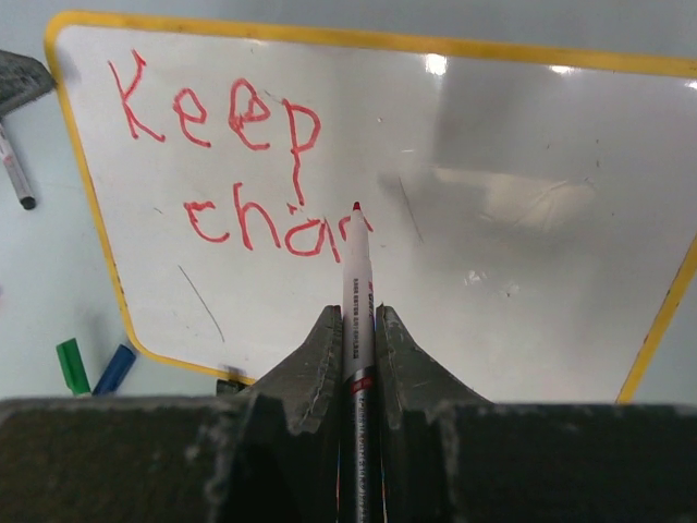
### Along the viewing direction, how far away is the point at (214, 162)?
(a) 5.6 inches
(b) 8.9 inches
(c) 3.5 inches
(b) 8.9 inches

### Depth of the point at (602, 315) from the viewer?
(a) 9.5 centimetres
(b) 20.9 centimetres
(b) 20.9 centimetres

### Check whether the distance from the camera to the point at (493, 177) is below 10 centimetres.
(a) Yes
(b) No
(b) No

